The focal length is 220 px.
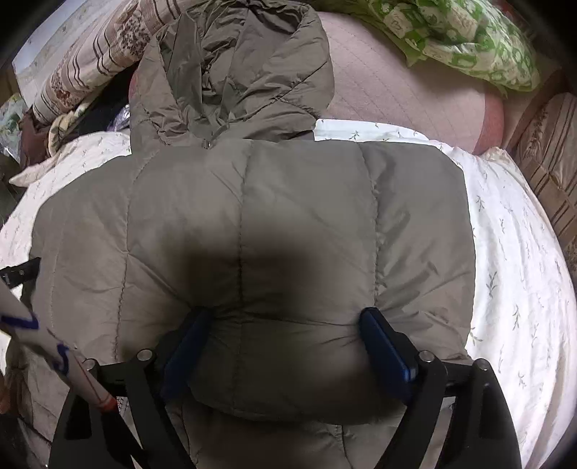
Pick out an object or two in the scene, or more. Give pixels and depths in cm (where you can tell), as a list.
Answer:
- green patterned quilt (461, 32)
- striped sofa (548, 151)
- jacket (252, 234): 10.7 cm

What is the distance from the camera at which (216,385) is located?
0.089 meters

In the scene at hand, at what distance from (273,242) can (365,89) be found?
0.308 m

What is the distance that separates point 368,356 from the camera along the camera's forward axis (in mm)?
92

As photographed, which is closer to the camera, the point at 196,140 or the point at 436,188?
the point at 436,188

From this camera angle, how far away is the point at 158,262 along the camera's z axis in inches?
4.06

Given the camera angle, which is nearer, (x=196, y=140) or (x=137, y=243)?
(x=137, y=243)

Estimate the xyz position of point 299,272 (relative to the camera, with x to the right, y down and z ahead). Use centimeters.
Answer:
(0.7, 1.1, 10.4)

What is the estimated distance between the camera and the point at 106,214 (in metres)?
0.104

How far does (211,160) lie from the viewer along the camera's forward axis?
118 millimetres

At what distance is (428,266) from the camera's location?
0.336 feet

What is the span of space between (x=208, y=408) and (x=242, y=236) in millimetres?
95

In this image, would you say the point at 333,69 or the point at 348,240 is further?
the point at 333,69

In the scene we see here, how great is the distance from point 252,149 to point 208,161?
2.8 centimetres

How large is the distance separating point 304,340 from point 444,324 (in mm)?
78

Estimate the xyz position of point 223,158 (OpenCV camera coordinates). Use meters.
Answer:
(-0.037, -0.053, 0.119)

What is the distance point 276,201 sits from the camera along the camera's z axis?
0.110 m

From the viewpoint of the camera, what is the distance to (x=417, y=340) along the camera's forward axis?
0.301 ft
